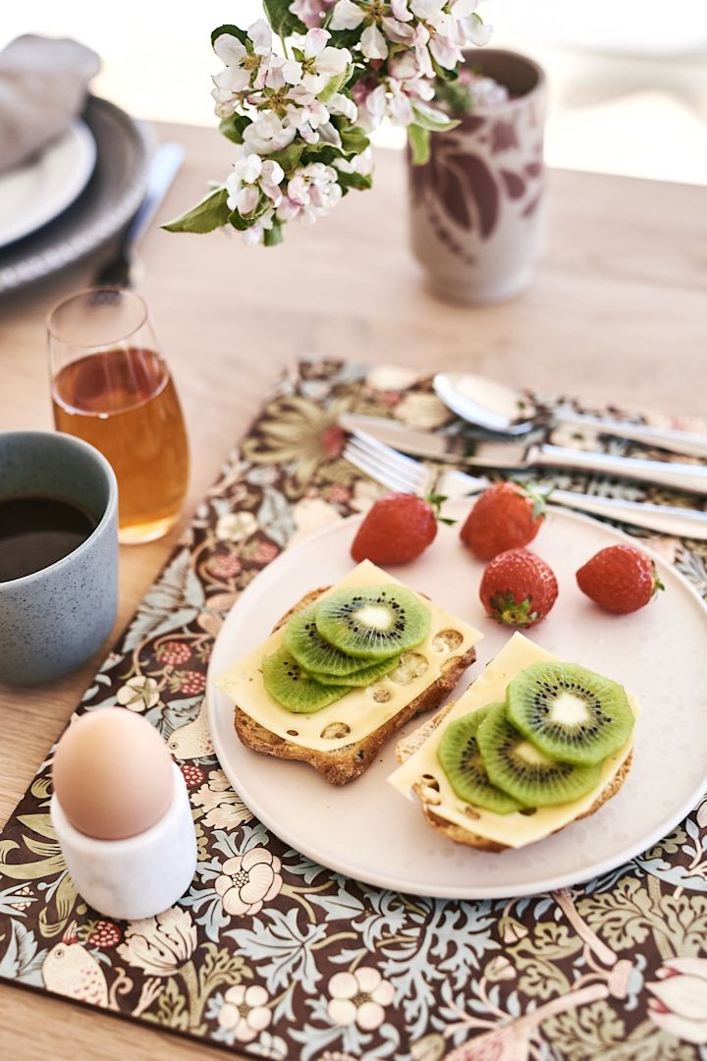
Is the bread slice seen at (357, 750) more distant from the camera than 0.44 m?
Yes.
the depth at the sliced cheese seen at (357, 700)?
Roughly 0.628 m.
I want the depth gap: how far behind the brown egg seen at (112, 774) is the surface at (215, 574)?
It's 0.174 m farther away.
